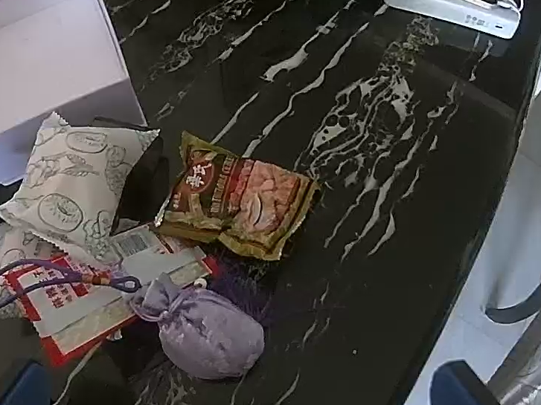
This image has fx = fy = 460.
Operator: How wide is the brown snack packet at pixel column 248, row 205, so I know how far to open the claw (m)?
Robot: 0.090 meters
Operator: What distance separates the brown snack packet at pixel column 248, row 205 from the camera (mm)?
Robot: 316 millimeters
